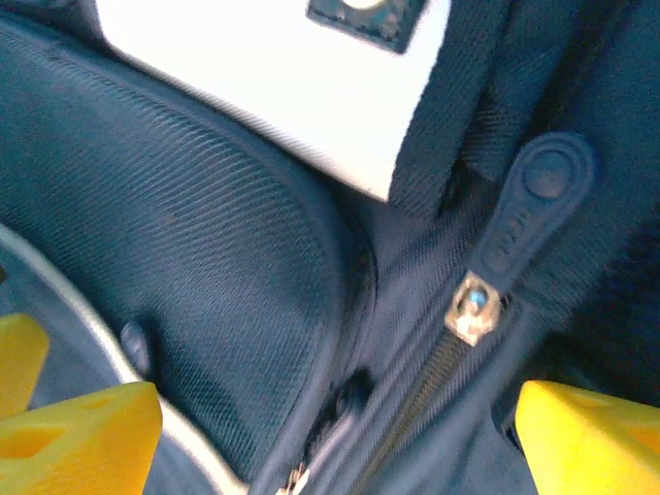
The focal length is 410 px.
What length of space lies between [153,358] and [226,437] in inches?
1.63

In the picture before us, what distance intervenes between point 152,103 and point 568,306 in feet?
0.382

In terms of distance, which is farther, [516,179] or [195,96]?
[195,96]

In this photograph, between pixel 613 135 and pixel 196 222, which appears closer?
pixel 613 135

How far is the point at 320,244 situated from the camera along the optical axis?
0.097 metres

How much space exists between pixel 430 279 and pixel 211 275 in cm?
6.6

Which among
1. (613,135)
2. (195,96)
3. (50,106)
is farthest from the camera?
(50,106)

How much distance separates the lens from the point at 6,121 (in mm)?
155

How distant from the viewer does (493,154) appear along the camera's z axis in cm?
7.4

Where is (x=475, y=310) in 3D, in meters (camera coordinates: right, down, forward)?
(0.030, 0.012, 0.085)

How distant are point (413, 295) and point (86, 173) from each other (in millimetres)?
122

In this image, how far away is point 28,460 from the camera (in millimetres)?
59

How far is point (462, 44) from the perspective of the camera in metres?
0.071

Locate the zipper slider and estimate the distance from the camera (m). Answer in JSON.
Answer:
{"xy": [472, 306], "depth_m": 0.085}

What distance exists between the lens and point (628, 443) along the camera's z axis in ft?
0.204

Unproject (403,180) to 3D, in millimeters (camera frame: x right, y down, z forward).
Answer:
(15, -15, 86)

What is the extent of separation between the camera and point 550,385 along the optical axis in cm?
8.4

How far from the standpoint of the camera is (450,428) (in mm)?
106
